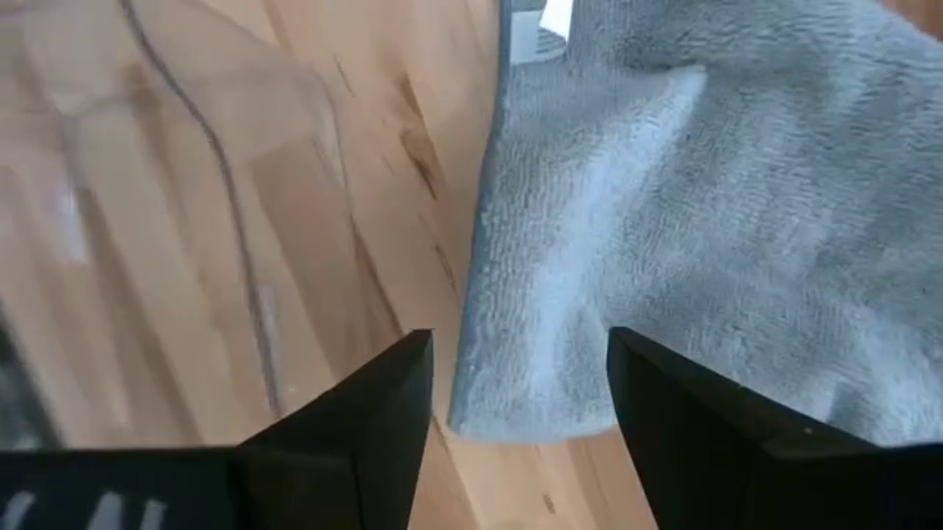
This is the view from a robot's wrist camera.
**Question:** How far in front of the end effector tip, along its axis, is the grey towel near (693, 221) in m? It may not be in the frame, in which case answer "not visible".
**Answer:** 0.084 m

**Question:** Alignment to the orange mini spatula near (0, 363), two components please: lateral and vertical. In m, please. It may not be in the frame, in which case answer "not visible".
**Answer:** not visible

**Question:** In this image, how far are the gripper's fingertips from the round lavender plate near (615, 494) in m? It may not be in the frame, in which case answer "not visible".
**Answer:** not visible

